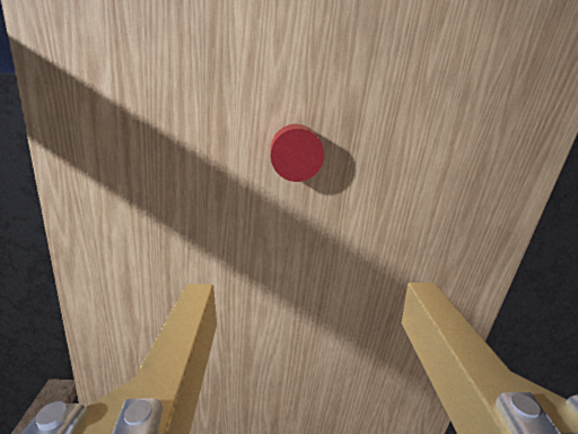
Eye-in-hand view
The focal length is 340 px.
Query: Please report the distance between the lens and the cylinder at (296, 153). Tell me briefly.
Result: Close to 29.6 cm.
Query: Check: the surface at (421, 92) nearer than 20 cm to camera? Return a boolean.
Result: False
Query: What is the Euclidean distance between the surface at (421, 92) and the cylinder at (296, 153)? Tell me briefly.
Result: Roughly 12.5 cm in a straight line.
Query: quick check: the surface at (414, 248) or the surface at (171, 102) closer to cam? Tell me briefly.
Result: Looks like the surface at (171, 102).
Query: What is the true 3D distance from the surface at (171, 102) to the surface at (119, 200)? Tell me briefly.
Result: About 10.9 cm apart.
